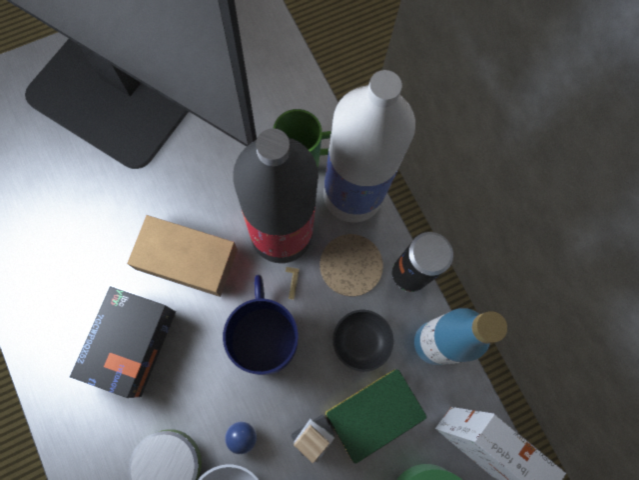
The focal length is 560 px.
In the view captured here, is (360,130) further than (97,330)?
No

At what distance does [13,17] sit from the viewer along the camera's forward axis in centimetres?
185.3

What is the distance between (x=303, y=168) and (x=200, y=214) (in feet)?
0.988

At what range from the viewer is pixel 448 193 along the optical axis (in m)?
1.489

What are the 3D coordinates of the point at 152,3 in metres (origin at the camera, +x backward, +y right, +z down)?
(-0.496, -0.147, -0.208)

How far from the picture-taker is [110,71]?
2.565 ft

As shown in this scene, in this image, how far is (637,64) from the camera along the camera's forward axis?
0.732 m

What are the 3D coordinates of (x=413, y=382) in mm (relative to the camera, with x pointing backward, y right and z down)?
(-762, 128, 192)

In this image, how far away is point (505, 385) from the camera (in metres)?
1.624

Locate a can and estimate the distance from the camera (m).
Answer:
[422,261], 0.665 m

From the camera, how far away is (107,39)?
25.34 inches

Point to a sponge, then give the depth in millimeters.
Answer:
[375,415], 724 millimeters

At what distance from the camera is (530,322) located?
1.366 metres

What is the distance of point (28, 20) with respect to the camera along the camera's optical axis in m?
1.852

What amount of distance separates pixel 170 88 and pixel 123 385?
0.361 metres

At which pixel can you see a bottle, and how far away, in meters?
(458, 336), 0.607 meters

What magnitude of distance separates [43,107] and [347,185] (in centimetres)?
48.3

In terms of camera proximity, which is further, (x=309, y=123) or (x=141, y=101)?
(x=141, y=101)

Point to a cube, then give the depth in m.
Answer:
(312, 443), 0.642 m

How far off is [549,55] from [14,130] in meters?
0.821

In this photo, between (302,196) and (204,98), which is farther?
(204,98)
